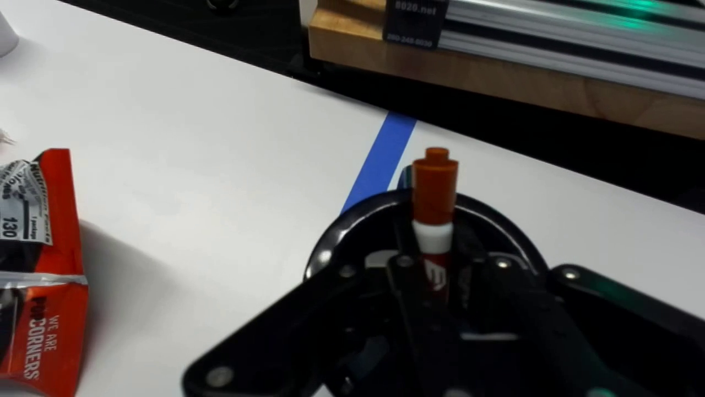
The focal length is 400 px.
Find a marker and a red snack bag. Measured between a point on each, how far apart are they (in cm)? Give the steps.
Marker: at (434, 170), depth ≈ 15.3 cm
Red snack bag: at (42, 279), depth ≈ 20.5 cm
Offset across the image ≈ 19.5 cm
Depth offset = 20.5 − 15.3 = 5.2 cm
Distance = √(offset across the image² + depth offset²) = √(19.5² + 5.2²) = 20.2 cm
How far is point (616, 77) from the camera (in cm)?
26.6
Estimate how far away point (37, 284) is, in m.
0.203
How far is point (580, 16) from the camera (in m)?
0.243
